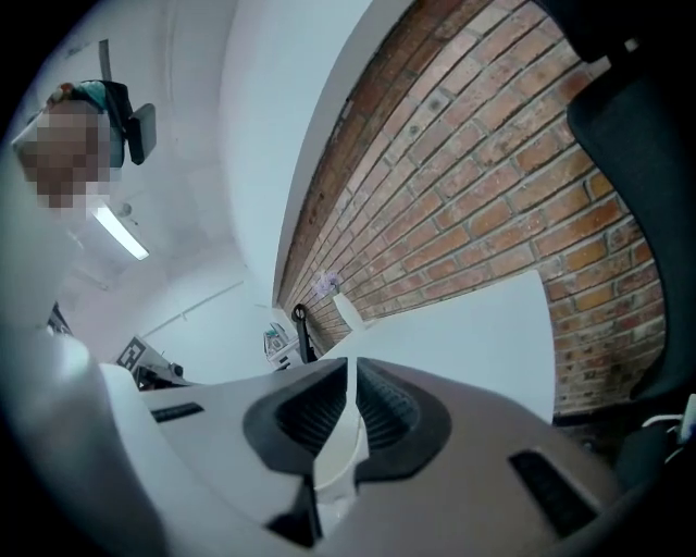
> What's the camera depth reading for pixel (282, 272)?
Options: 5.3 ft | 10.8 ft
5.3 ft
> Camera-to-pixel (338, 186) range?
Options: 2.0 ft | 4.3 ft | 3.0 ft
2.0 ft
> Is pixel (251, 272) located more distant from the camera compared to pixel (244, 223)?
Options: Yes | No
Yes
